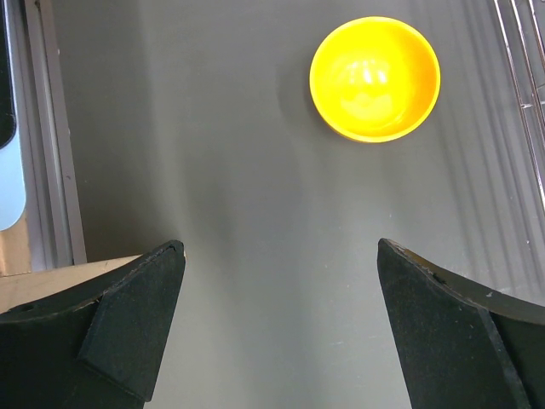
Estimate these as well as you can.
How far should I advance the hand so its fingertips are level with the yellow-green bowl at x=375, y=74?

For the fingertips to be even with the yellow-green bowl at x=375, y=74, the arm must advance 222 mm.

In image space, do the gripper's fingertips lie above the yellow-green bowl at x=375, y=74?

No.

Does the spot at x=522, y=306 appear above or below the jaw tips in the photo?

The spot at x=522, y=306 appears below the jaw tips in the photo.

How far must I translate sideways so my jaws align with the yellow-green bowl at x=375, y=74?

Centering the tool tip on the yellow-green bowl at x=375, y=74 calls for a sideways translation of 93 mm to the right.

